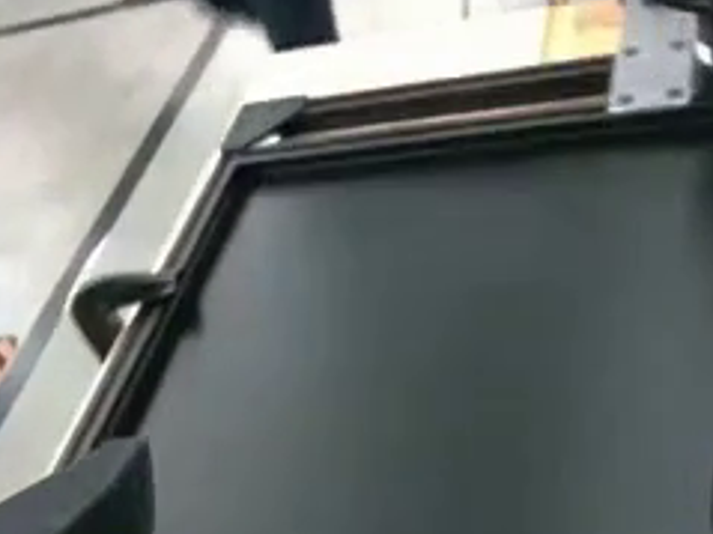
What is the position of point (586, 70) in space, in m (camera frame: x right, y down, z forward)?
(0.157, -0.134, 0.670)

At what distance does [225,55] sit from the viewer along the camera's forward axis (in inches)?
108.30

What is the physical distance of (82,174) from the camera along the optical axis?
2.555m

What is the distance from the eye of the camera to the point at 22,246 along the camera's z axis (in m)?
2.401

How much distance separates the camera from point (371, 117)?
736 mm

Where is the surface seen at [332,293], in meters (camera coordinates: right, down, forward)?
(-0.016, 0.018, 0.617)

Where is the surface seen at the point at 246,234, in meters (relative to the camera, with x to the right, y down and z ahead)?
(-0.079, -0.023, 0.695)

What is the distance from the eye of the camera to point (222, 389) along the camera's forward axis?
591 millimetres

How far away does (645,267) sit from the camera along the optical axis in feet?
1.783

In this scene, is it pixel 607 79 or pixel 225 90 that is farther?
pixel 225 90

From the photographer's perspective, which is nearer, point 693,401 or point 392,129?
point 693,401

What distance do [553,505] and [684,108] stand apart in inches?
11.08

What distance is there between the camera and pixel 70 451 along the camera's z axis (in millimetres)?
573

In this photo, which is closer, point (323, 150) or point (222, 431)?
point (222, 431)

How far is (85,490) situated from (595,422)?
422 mm

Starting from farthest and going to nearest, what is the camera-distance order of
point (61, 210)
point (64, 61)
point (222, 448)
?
point (64, 61), point (61, 210), point (222, 448)

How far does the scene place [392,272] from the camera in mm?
612

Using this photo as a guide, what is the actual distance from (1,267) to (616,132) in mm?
2026

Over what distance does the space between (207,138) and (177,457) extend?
1.971 meters

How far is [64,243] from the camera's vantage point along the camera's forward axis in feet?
7.678

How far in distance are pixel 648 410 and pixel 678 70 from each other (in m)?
0.257

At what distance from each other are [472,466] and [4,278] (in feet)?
6.701

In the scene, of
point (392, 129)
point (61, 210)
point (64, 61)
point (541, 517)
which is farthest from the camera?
point (64, 61)
